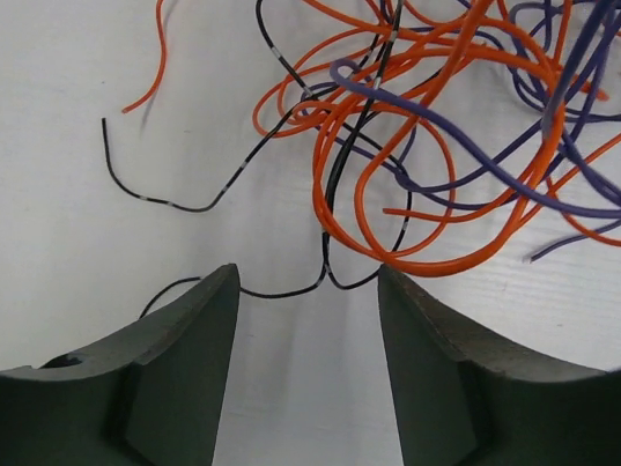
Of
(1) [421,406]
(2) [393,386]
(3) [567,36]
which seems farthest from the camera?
(3) [567,36]

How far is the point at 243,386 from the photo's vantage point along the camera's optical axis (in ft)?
0.608

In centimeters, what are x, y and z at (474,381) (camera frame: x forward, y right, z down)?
(6.6, 2.3, 2.1)

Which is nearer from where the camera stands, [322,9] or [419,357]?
[419,357]

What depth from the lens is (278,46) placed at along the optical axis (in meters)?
0.184

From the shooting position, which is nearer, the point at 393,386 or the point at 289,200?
the point at 393,386

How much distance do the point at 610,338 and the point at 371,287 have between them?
9.4 cm

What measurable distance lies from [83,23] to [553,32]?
193 mm

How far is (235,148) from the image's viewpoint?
0.186 m

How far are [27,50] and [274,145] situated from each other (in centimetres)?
11.8

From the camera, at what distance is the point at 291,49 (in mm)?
183

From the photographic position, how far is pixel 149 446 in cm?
7.4

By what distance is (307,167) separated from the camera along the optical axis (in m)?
0.183

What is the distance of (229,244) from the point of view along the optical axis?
0.186m

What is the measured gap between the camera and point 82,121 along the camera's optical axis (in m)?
0.192

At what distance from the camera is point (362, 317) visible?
0.181 m

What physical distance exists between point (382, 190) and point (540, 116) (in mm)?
68

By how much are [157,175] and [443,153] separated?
11.6 centimetres

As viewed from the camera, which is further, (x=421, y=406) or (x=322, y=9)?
(x=322, y=9)

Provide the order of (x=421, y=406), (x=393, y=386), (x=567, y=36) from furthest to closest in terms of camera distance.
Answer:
(x=567, y=36)
(x=393, y=386)
(x=421, y=406)

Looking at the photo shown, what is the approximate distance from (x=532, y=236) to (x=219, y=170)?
128 mm

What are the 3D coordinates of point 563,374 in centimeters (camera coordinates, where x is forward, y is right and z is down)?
(6.2, 3.4, 1.9)

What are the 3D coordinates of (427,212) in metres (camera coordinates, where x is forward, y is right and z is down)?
(0.179, 0.045, -0.008)
